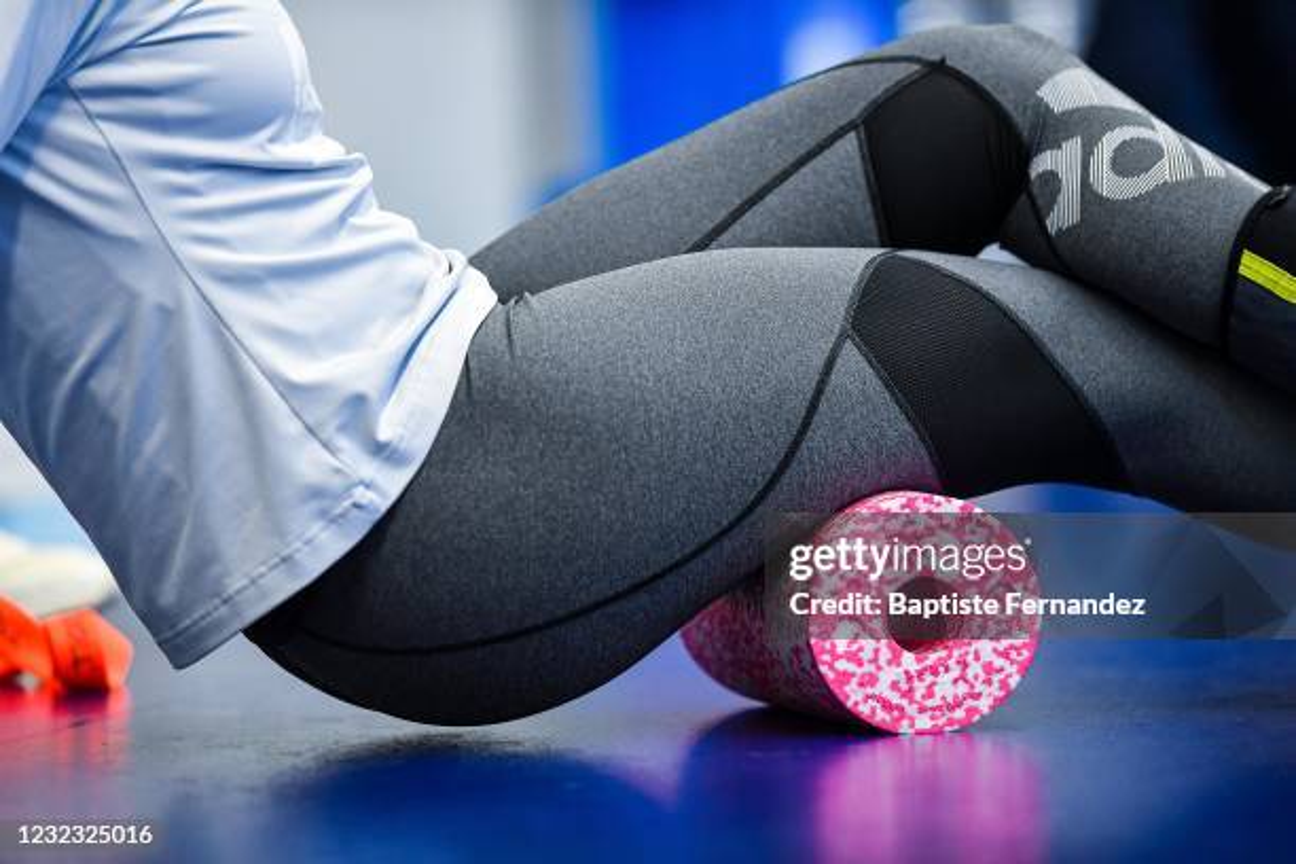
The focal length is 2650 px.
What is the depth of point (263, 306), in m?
1.535
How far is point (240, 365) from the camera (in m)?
1.529
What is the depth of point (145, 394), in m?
1.534
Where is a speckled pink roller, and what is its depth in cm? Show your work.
Location: (871, 644)
Endpoints: (693, 653), (1036, 619)
Size in the image = sqrt((1036 - 693)**2 + (653 - 619)**2) = 345 px
Physical size ~ 22.0 cm
Distance = focal length * physical size / size in the image = 2650 * 22.0 / 345 = 169.0 cm
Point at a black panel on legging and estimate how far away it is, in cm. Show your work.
Location: (977, 384)
Endpoints: (869, 282), (1123, 486)
Size in the image = sqrt((1123 - 869)**2 + (486 - 282)**2) = 326 px
Physical size ~ 20.5 cm
Distance = focal length * physical size / size in the image = 2650 * 20.5 / 326 = 166.6 cm
